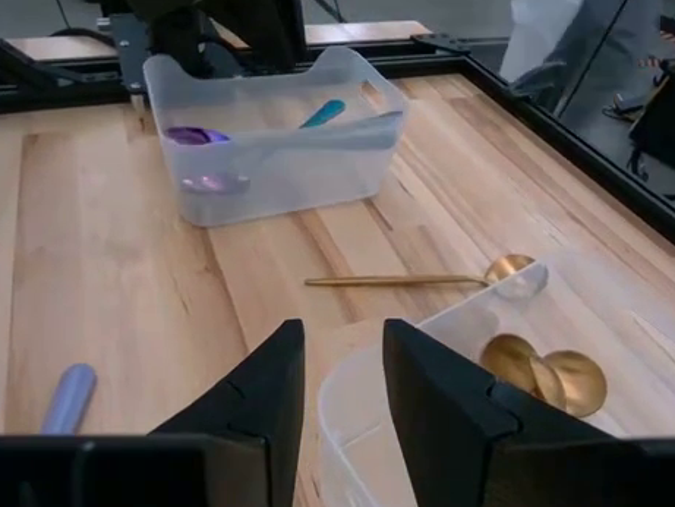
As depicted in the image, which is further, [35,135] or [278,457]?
[35,135]

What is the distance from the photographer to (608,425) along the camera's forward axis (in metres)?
0.299

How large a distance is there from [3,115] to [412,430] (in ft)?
1.707

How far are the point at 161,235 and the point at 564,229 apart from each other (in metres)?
0.344

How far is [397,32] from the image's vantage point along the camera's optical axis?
2.251 feet

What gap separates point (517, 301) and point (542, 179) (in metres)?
0.184

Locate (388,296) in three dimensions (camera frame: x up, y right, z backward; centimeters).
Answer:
(-3.1, 3.6, -34.8)

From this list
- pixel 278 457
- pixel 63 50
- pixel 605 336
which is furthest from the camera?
pixel 63 50

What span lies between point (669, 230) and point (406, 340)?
445 mm

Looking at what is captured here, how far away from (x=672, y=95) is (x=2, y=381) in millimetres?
2507

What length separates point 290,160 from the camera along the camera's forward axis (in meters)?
0.358

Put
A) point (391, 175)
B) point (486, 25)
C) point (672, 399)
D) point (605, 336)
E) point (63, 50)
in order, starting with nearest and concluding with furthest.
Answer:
point (672, 399)
point (605, 336)
point (391, 175)
point (63, 50)
point (486, 25)

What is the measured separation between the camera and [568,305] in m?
0.367

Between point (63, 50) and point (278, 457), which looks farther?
point (63, 50)

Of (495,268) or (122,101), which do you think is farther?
(122,101)

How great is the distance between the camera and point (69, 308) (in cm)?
29.9

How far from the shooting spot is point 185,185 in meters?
0.338

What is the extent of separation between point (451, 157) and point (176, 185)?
11.11 inches

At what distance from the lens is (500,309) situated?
1.098ft

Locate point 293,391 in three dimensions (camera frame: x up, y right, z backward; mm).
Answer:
(-22, -7, -76)

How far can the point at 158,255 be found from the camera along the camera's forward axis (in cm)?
34.3

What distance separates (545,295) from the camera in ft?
1.222

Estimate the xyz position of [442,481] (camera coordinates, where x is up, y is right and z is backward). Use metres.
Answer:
(-0.036, 0.017, -0.076)
